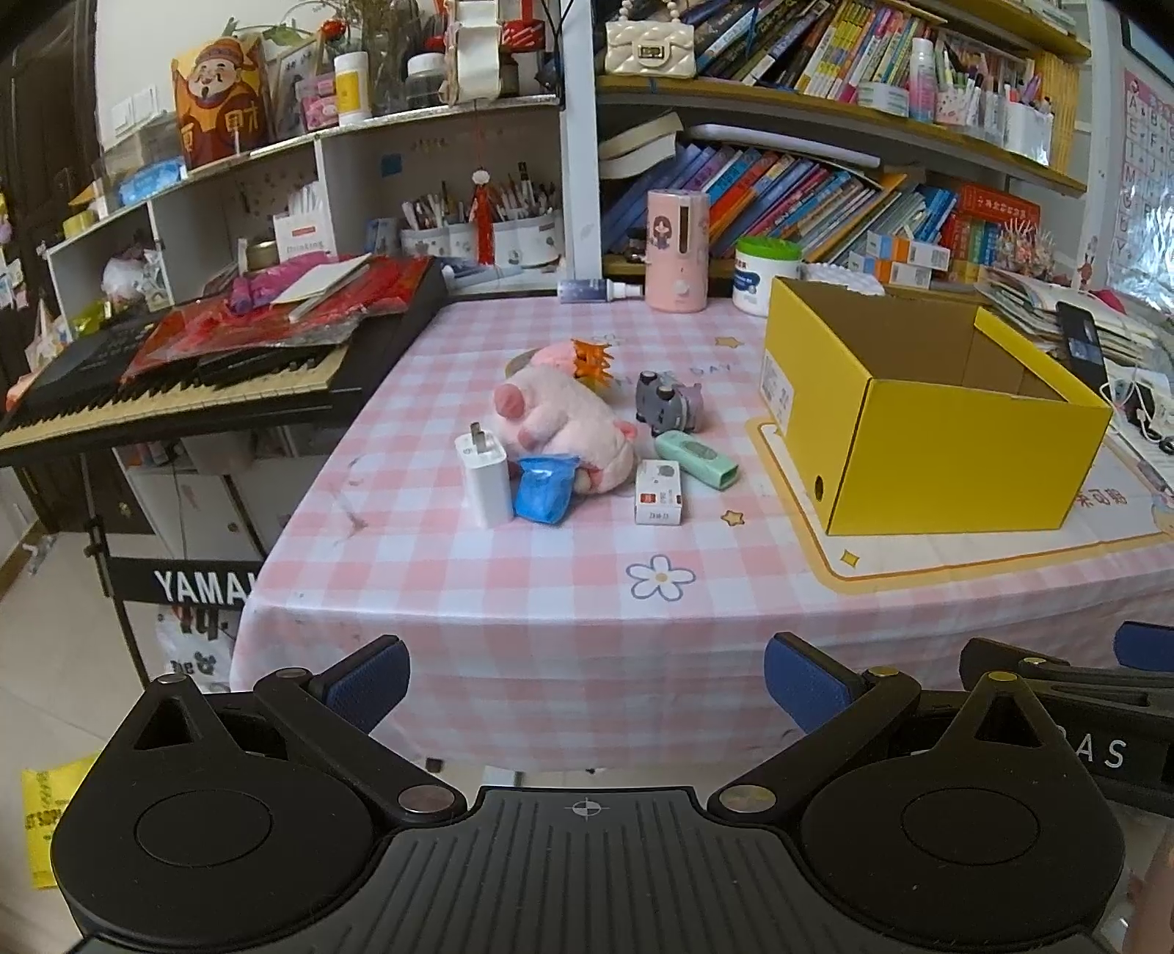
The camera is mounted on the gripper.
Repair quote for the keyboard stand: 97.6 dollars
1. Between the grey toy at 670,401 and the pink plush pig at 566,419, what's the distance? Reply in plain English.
~10.6cm
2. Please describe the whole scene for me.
A table with a pink and white checked cloth holds a plush toy, some small items and a yellow box. Shelves crowded with books, pens and other belongings line the wall behind it. A keyboard with things piled on top stands to the left.
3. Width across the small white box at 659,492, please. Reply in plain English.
I'd say 3.3cm.
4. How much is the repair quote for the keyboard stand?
97.6 dollars
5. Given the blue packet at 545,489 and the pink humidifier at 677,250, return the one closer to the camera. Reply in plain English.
The blue packet is closest.
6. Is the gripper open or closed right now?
The gripper is open, with its jaws spread wide apart.
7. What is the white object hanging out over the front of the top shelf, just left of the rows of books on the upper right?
It is a small white quilted handbag with a beaded handle.
